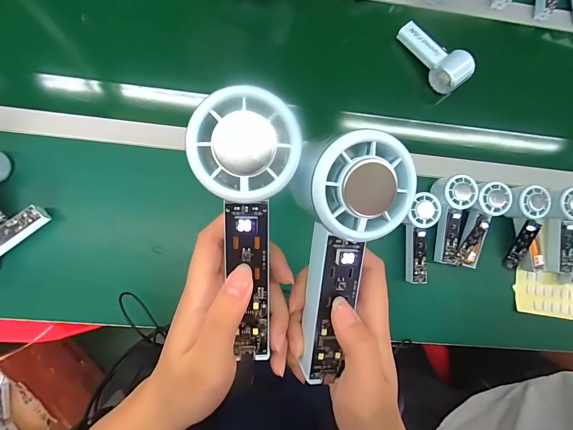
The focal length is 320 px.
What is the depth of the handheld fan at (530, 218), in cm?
58.1
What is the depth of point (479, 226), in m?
0.545
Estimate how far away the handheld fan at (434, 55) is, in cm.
60.2
